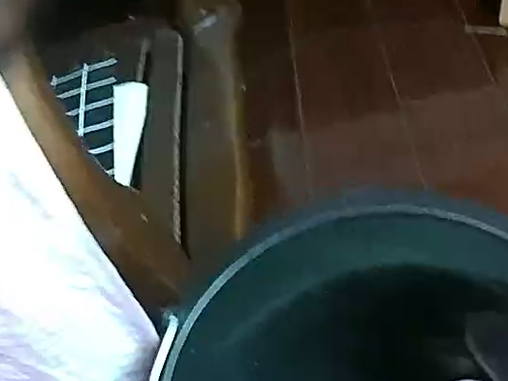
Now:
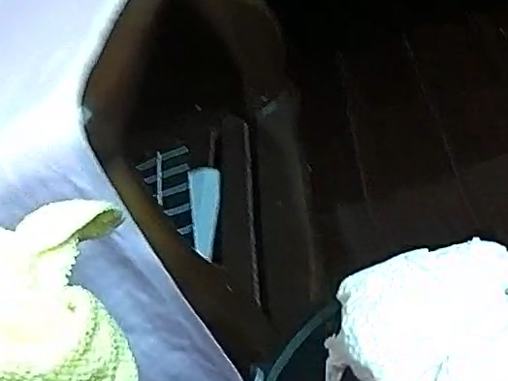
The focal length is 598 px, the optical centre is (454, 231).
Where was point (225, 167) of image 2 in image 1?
[153, 82]
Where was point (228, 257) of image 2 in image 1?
[147, 182]
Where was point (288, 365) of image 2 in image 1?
[204, 314]
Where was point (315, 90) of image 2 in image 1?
[258, 8]
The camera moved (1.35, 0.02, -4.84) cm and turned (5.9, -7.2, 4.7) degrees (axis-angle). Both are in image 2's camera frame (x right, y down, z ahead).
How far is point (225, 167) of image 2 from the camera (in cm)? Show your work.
Match in image 1: (153, 82)
Lens distortion: too large to triangulate
Estimated depth ≈ 70.5 cm
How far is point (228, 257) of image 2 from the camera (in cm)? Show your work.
Match in image 1: (147, 182)
Lens distortion: too large to triangulate
Estimated depth ≈ 60.9 cm
